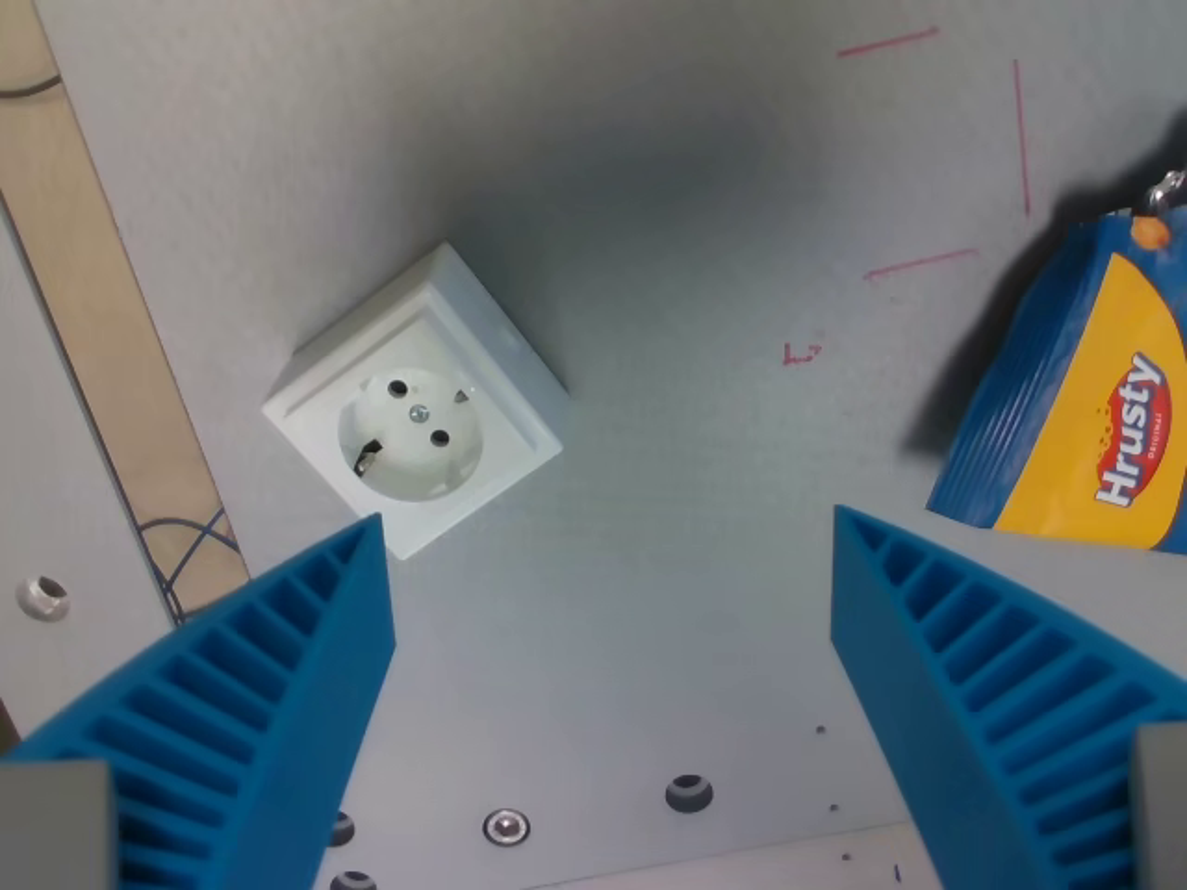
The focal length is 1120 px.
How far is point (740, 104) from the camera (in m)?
0.33
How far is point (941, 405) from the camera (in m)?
0.37
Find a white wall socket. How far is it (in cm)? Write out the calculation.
Pixel: (421, 403)
Opposite edges: (327, 479), (518, 332)
Apparent size = √((518 − 327)² + (479 − 332)²) = 241 px
Real size ≈ 7.2 cm
Distance = focal length × real size / apparent size = 1120 × 7.2 / 241 = 33.5 cm
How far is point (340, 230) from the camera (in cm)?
33.9
